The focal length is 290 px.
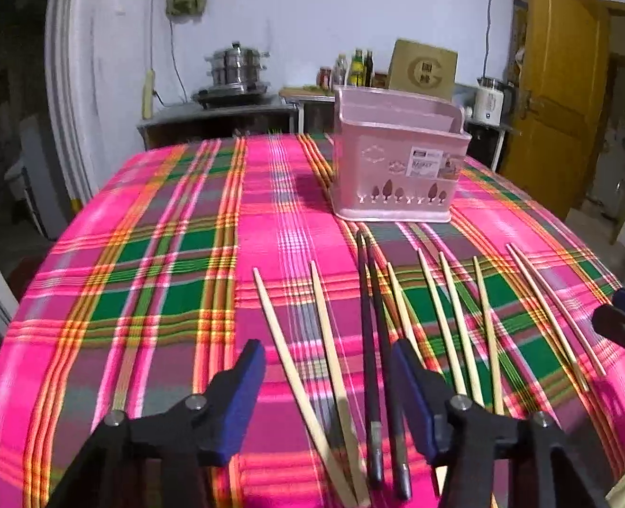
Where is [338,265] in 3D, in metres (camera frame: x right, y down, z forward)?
(0.023, 0.010, 0.256)

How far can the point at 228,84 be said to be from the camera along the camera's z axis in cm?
113.9

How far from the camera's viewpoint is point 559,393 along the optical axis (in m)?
0.14

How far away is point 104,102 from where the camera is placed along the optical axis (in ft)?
2.59

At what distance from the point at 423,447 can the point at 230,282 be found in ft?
0.66

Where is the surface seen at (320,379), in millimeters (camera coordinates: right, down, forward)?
(4, 77, 168)

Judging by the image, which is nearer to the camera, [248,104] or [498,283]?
[498,283]

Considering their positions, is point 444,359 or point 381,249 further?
point 381,249

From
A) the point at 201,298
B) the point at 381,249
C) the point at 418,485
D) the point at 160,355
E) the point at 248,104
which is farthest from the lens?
the point at 248,104

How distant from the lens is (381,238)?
0.955 ft

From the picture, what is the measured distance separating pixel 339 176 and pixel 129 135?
1.17 metres

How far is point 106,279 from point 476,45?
2.02m

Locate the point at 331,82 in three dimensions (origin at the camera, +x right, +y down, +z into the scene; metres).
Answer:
(0.095, -0.952, 1.413)

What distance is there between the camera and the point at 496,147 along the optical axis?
122.9 cm

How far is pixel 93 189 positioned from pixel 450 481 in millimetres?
1312

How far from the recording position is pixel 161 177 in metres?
0.43

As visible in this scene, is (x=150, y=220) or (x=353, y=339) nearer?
(x=353, y=339)

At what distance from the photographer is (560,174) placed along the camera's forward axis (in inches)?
52.77

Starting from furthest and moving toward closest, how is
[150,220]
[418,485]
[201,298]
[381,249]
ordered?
[150,220] > [381,249] > [201,298] > [418,485]

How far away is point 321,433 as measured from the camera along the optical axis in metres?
0.14

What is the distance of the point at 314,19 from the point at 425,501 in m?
1.79

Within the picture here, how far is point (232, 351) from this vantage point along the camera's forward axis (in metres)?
0.18

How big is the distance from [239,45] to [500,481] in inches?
61.76
